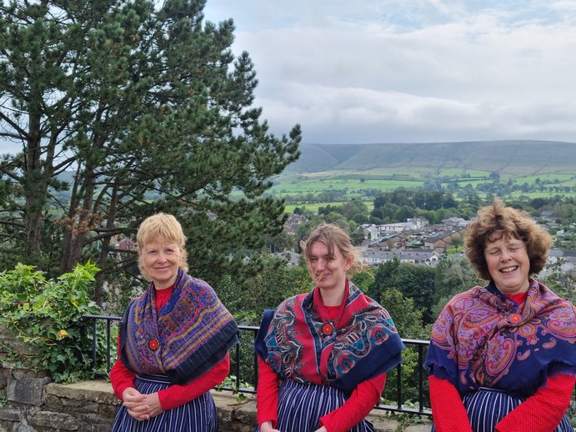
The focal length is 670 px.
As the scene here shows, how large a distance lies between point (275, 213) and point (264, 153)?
1454 millimetres

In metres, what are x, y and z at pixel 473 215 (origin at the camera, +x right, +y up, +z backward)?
(0.69, 0.00, -2.55)

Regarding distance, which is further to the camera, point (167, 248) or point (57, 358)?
point (57, 358)

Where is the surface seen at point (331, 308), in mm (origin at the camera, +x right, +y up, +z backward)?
(167, -362, -2636)

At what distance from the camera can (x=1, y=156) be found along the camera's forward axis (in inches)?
537

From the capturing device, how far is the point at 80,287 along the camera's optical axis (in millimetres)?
3942

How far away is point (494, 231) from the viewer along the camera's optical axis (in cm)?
241

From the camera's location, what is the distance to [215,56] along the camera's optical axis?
15.9 m

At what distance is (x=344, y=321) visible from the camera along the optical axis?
260cm

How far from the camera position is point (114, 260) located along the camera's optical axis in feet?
50.0

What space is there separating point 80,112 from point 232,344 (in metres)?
11.8

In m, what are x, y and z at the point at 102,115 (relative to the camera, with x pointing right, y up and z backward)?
(-3.96, 2.14, -13.92)

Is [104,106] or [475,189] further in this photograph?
[475,189]

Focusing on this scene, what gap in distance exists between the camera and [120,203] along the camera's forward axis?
48.0 feet

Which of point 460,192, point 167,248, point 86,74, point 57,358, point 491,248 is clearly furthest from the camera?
point 460,192

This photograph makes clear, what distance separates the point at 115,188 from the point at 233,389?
11.8 m

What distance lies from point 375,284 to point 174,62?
19707 millimetres

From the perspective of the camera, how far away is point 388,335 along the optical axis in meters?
2.59

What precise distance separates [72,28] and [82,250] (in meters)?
5.05

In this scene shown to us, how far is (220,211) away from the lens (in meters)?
14.4

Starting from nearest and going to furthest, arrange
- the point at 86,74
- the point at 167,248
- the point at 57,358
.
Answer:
the point at 167,248 → the point at 57,358 → the point at 86,74

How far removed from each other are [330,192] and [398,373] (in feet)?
176

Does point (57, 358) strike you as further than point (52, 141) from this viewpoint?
No
